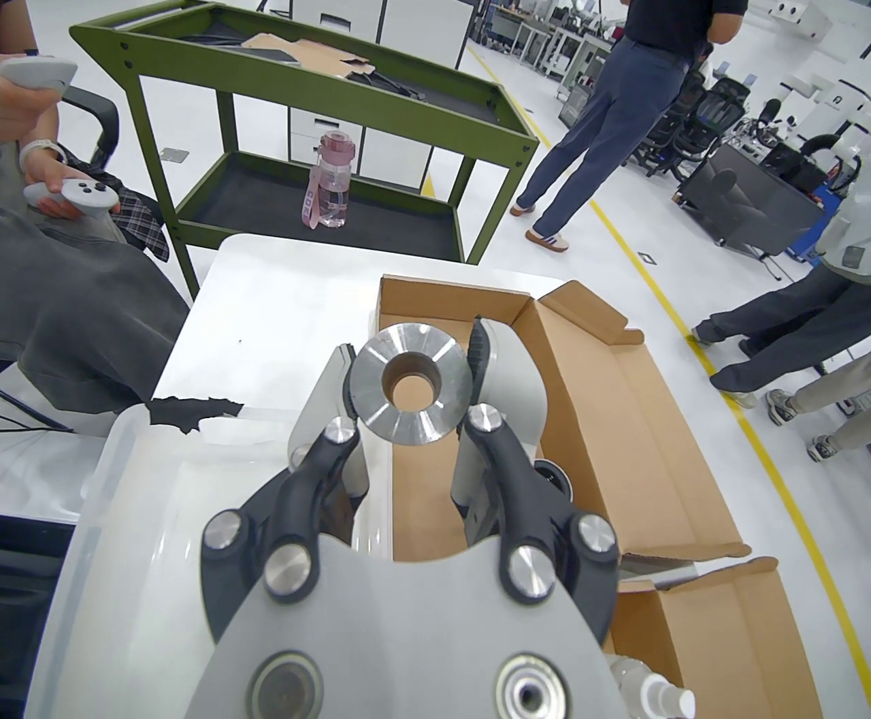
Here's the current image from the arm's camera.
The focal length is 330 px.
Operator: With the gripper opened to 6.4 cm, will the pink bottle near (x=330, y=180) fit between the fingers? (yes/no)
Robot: no
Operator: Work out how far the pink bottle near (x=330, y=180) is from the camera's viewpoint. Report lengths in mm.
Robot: 757 mm
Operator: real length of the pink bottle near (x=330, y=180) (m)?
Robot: 0.220 m
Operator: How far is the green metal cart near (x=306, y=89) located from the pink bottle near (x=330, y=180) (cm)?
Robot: 28.8 cm
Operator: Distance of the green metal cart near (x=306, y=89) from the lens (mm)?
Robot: 473 mm
